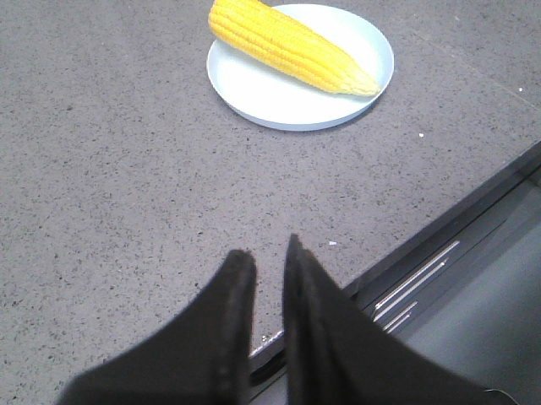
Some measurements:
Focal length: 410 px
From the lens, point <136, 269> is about 306mm away.
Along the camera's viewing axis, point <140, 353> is 67mm out.
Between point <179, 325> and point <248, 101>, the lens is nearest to point <179, 325>.
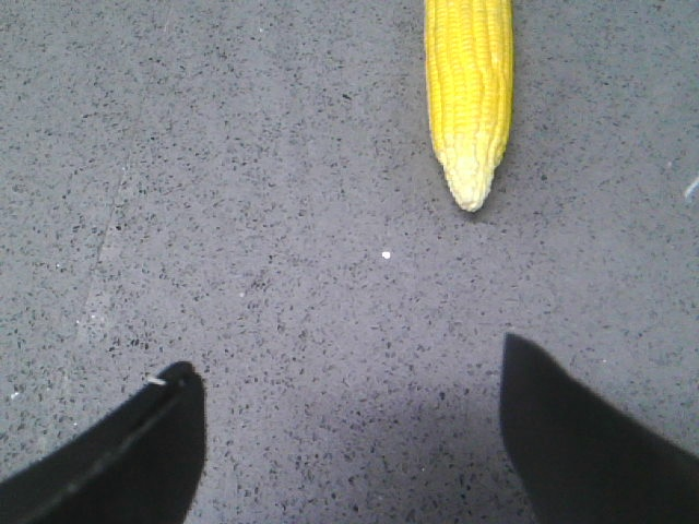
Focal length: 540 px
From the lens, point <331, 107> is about 330mm away.
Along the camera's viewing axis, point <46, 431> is 240mm out.
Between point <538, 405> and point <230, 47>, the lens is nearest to point <538, 405>.
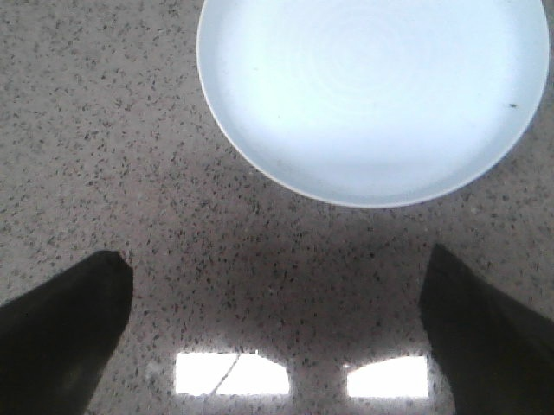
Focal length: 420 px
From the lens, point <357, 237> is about 224mm away.
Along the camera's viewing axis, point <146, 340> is 221mm out.
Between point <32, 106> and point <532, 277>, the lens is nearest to point <532, 277>.
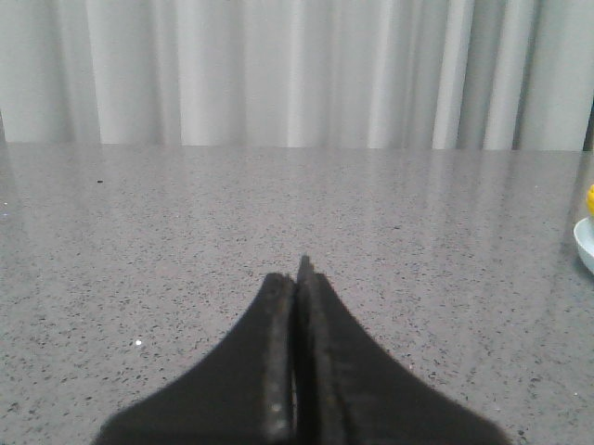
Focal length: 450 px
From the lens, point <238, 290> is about 318mm away.
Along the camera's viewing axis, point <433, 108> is 739mm out.
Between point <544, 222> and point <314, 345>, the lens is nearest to point <314, 345>.
